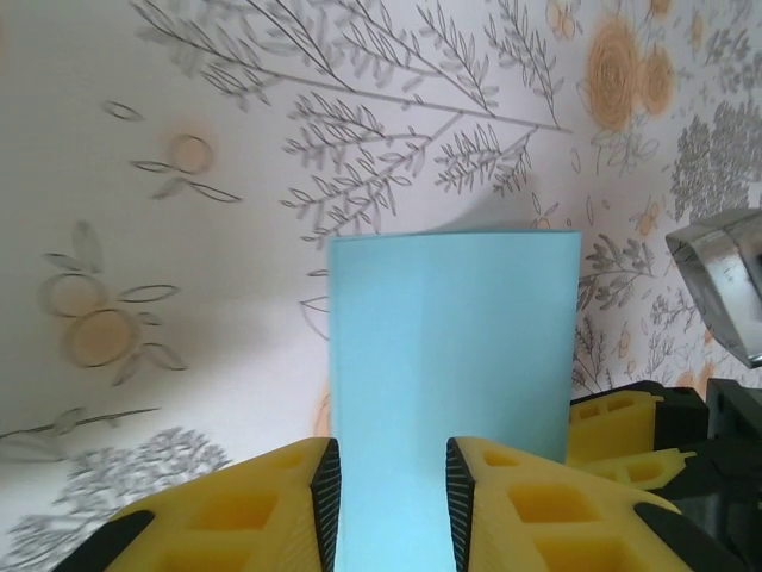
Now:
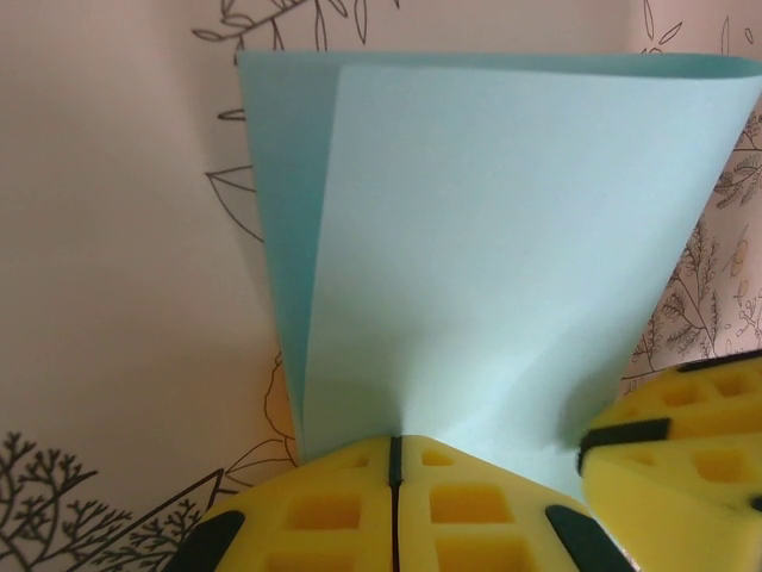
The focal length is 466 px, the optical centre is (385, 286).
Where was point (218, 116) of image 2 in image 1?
[307, 274]
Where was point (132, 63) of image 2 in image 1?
[275, 254]
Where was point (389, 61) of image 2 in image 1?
[390, 241]
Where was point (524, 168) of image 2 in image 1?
[462, 294]
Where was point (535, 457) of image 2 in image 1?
hidden
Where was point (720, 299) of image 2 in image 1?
[613, 374]
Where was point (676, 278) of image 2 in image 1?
[575, 358]
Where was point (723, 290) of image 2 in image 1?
[614, 367]
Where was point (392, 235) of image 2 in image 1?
[389, 332]
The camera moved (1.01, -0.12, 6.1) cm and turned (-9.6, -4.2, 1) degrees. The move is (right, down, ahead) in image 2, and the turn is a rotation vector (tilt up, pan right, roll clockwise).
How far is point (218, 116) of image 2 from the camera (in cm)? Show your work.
Same point in image 1: (307, 274)
Lens distortion: small
Corrected for the turn = (307, 274) rotated by (9.6, 4.2, -1) degrees = (340, 196)
Disparity in x = 340 - 218 = 122 px
Pixels from centre = 340 - 385 = -45 px
Depth = (focal length * move right - pixels from centre * move ahead) / disparity = (466 * 1.01 - (-45) * 6.1) / 122 = (470.66 - (-274.5)) / 122 = 745.16 / 122 = 6.1 cm
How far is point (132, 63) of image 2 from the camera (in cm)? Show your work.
Same point in image 1: (275, 254)
Lens distortion: small
Corrected for the turn = (275, 254) rotated by (9.6, 4.2, -1) degrees = (307, 177)
Disparity in x = 307 - 132 = 175 px
Pixels from centre = 307 - 385 = -78 px
Depth = (focal length * move right - pixels from centre * move ahead) / disparity = (466 * 1.01 - (-78) * 6.1) / 175 = (470.66 - (-475.8)) / 175 = 946.46 / 175 = 5.4 cm
